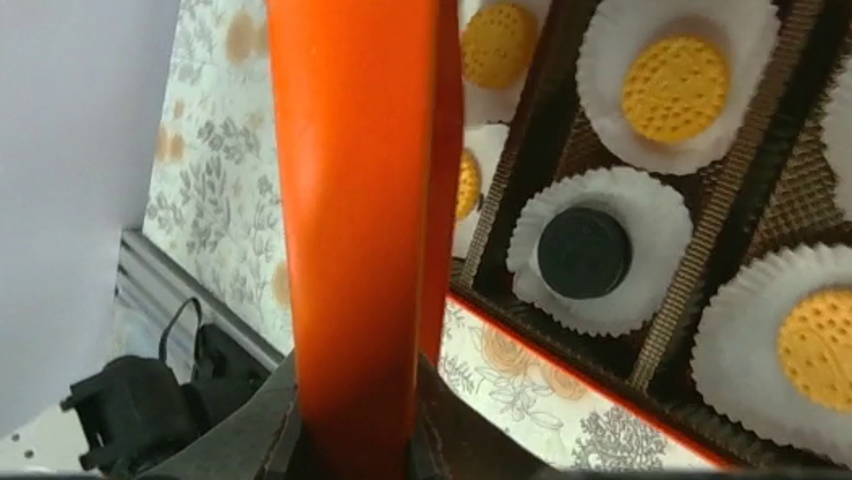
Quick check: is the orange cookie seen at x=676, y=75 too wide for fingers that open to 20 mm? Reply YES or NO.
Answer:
YES.
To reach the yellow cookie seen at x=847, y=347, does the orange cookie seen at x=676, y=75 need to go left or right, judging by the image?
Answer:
Right.
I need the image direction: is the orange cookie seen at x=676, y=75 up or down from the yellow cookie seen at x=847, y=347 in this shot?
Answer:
Up.
